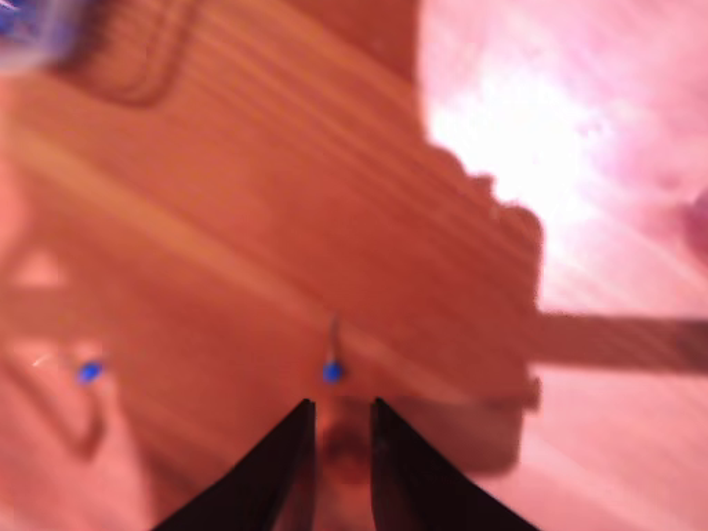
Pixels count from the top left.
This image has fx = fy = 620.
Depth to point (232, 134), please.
Approx. 120mm

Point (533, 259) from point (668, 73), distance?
Approx. 39mm

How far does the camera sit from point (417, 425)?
Approx. 137mm

